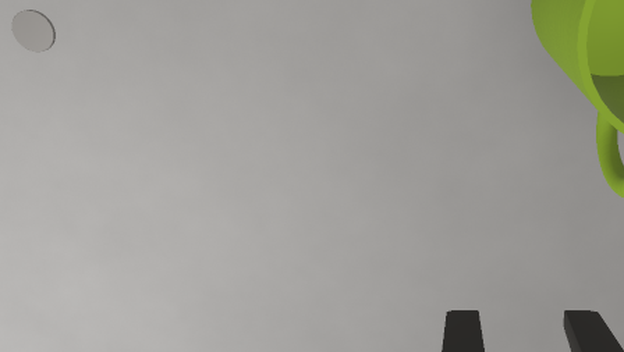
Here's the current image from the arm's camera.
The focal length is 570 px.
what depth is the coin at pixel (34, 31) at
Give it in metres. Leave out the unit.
0.321
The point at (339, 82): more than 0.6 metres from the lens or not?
no
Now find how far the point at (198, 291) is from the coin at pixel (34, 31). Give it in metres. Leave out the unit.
0.170
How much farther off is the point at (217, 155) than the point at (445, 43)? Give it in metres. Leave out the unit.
0.052
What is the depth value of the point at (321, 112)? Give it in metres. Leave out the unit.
0.310
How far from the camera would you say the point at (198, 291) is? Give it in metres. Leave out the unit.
0.374
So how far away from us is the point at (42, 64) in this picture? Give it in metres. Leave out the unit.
0.331
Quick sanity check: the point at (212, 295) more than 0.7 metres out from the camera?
no
